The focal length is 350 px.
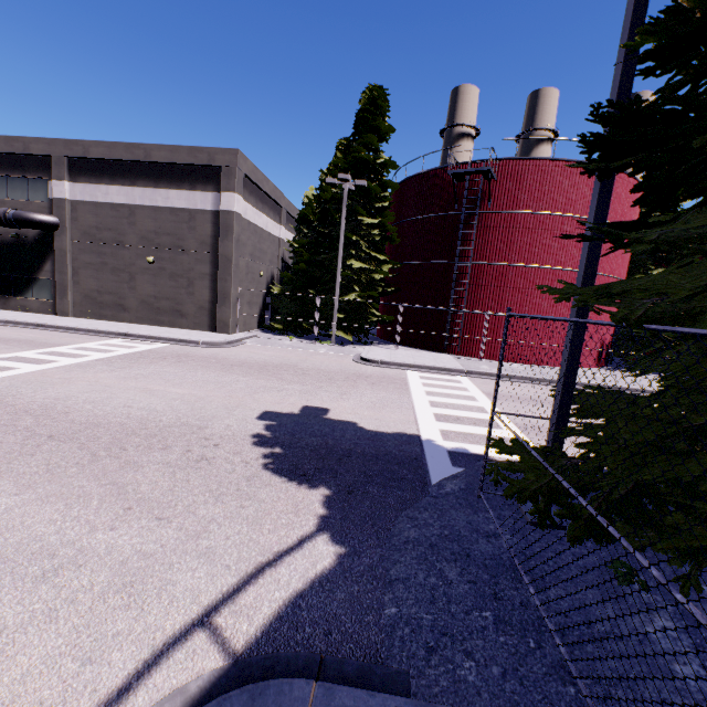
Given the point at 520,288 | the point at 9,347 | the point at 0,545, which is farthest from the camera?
the point at 520,288

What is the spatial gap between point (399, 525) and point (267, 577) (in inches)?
78.2

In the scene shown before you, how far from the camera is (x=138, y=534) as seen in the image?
4.50 m

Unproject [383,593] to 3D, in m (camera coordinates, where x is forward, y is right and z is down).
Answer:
(3.94, 0.34, 2.68)

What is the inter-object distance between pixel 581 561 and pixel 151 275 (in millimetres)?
25150

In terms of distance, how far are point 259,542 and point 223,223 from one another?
20.8 m

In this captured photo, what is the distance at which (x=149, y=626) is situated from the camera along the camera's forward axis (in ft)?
10.9

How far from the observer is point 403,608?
3.71 meters

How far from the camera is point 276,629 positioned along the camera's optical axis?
3.41 meters

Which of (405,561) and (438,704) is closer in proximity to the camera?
(438,704)

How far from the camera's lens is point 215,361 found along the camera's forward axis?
15.2 metres

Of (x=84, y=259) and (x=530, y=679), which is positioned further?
(x=84, y=259)

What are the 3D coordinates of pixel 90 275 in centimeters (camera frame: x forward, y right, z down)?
(2300, -1714, -507)

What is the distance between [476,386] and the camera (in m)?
15.2

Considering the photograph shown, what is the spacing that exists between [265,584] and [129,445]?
14.9 feet

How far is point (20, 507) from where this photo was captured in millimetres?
4797

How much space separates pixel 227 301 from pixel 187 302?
2.78 m

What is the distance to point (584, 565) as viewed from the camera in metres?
4.53

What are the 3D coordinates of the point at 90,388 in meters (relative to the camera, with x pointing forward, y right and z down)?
(10.09, -7.52, 0.99)

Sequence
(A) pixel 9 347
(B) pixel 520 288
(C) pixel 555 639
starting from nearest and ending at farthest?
1. (C) pixel 555 639
2. (A) pixel 9 347
3. (B) pixel 520 288

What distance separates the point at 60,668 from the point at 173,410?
6544 mm

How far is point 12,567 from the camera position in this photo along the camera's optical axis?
12.6 feet

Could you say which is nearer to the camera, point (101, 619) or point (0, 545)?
point (101, 619)
